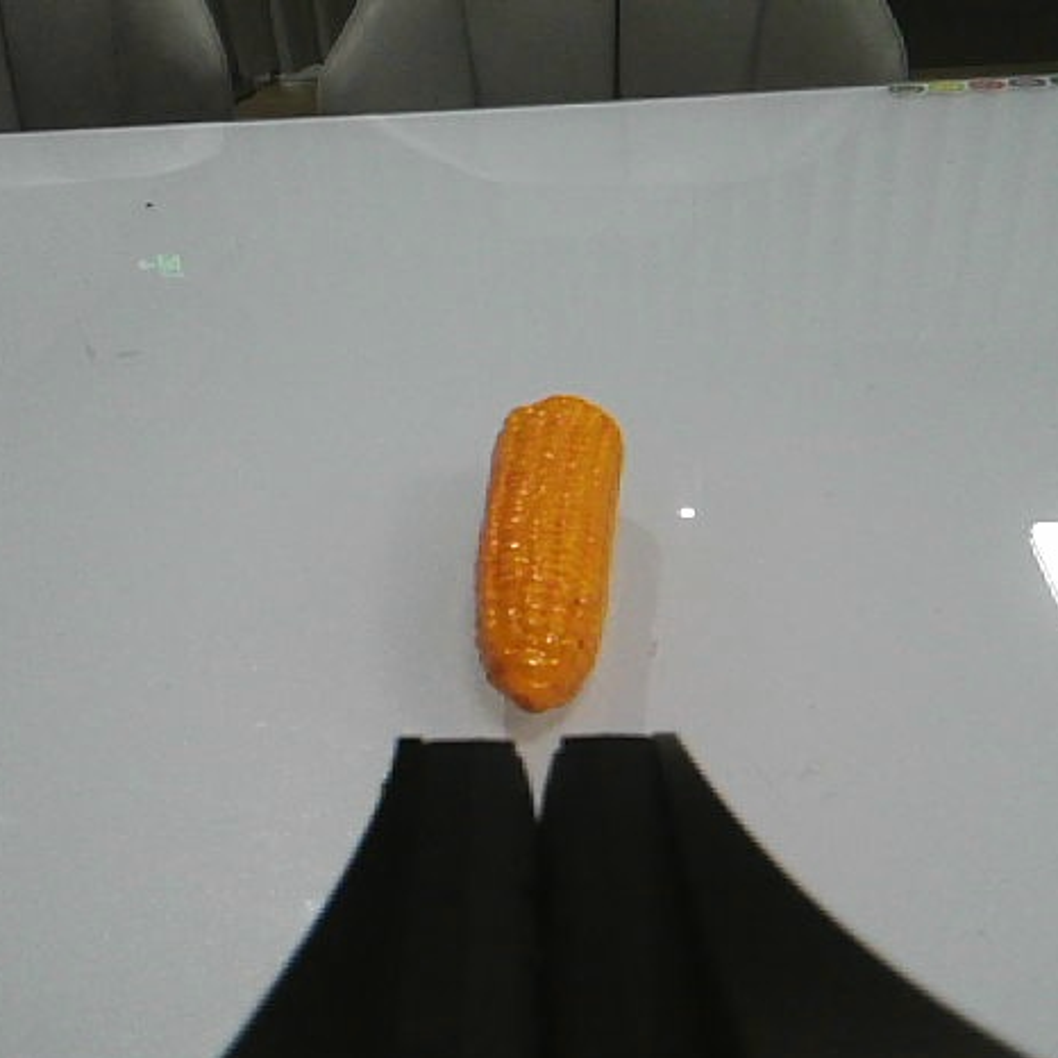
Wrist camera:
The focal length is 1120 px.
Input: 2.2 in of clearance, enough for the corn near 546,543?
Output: Yes
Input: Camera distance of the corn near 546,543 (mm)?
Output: Approximately 334 mm
